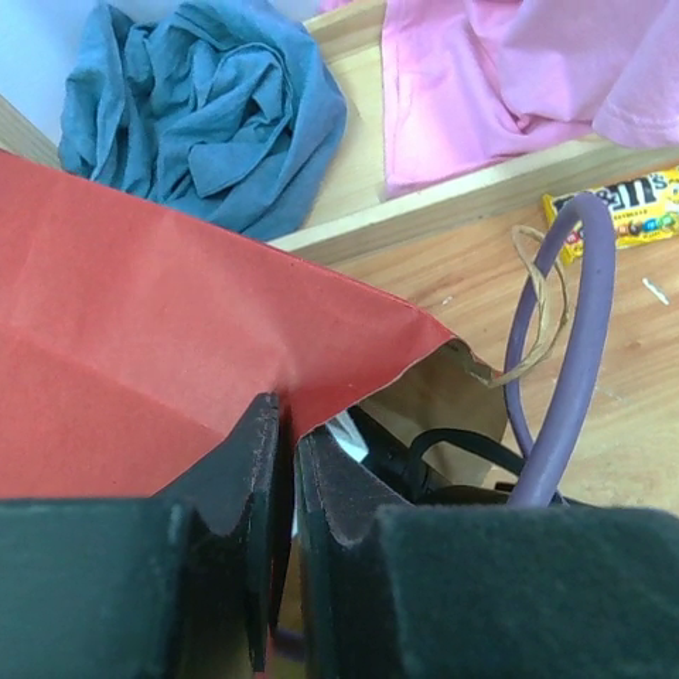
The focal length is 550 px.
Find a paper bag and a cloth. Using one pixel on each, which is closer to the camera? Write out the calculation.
Paper bag: pixel (45, 333), depth ≈ 17.5 cm
Cloth: pixel (205, 112), depth ≈ 47.0 cm
Compare the depths: 17.5 < 47.0
Closer: paper bag
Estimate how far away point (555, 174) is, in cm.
43.7
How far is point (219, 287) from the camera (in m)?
0.162
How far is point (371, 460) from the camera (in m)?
0.238
